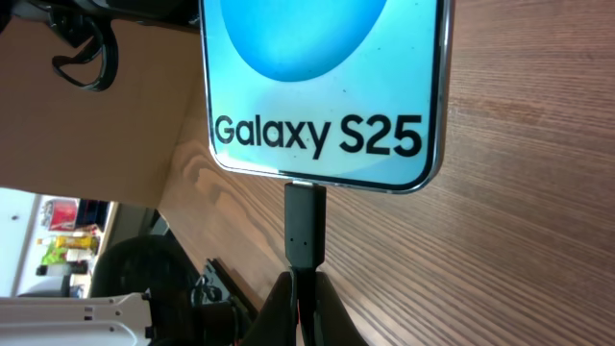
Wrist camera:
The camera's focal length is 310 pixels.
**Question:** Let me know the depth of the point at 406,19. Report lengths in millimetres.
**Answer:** 63 millimeters

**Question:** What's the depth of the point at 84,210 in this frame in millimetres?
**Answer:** 1801 millimeters

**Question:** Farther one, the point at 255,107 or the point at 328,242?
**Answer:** the point at 328,242

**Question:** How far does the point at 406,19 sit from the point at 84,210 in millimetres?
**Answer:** 2189 millimeters

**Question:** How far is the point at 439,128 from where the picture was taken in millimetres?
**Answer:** 64 millimeters

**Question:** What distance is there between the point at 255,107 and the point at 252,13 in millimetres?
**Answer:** 24 millimeters

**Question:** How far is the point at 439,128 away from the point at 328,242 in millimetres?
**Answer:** 349 millimeters

